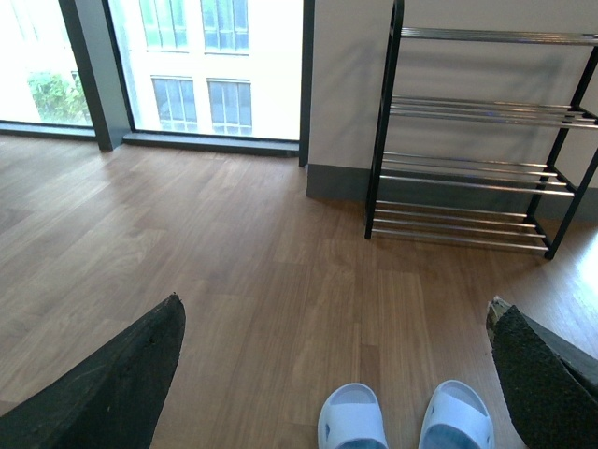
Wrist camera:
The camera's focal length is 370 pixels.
Please report the distance between the lens and the spot at (538, 177).
Answer:
It's 114.9 cm away.
Which would the camera see as farther away: the spot at (236, 164) or the spot at (356, 246)?
Answer:
The spot at (236, 164), I'd say.
From where the camera is, is the spot at (504, 208) the more distant one compared to the spot at (184, 101)? Yes or no?
Answer:
no
Estimate the real-world distance between the spot at (533, 107) and the spot at (504, 208).
Answer:
I get 33.5 cm.
From the camera's point of view, which is nearer: the spot at (503, 214) or the spot at (533, 107)?
Answer:
I'd say the spot at (533, 107).
If you stretched a string from the spot at (236, 164) straight to the spot at (184, 101), how long would it be?
Answer:
Roughly 52.3 cm.
